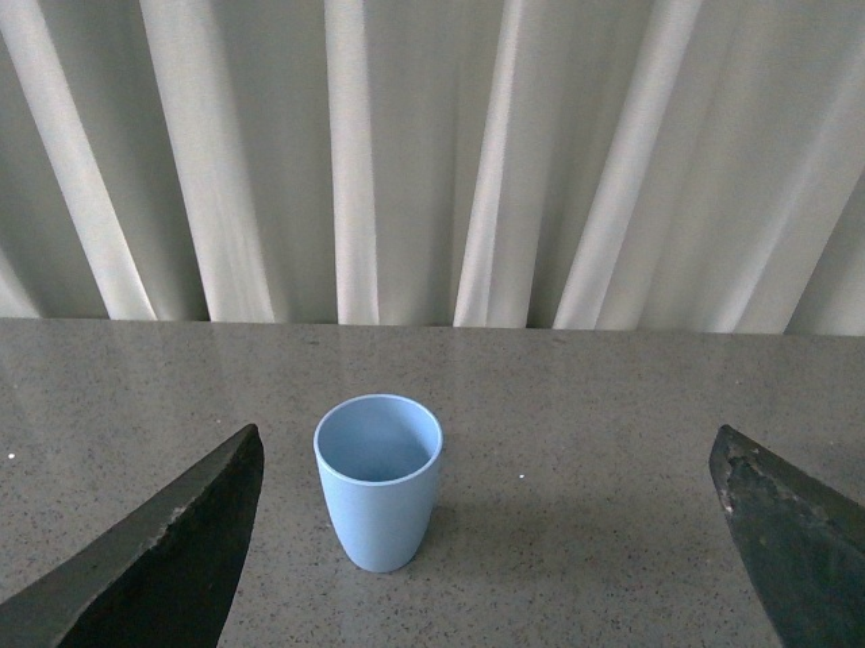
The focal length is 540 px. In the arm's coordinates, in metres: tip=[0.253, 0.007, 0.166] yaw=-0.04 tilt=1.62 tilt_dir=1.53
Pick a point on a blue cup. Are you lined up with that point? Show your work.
Blue cup: pixel (380, 442)
Where the gripper would land if lowered straight down: below the image
Offset right in the image ~ -0.041 m
Offset up in the image ~ 0.222 m
Image right, in the arm's axes = (cos(yaw), sin(yaw)) = (cos(-0.04), sin(-0.04)) = (0.999, -0.040)
Image up, in the arm's axes = (-sin(yaw), cos(yaw)) = (0.040, 0.999)
Move = offset right * image right + offset up * image up = -0.041 * (0.999, -0.040) + 0.222 * (0.040, 0.999) = (-0.032, 0.223) m
Target = tip + move = (0.253, 0.007) + (-0.032, 0.223) = (0.221, 0.230) m
Length of the move = sqrt((-0.032)**2 + 0.223**2) = 0.225 m
Lined up (within 0.02 m)? 0.225 >= 0.02, so no
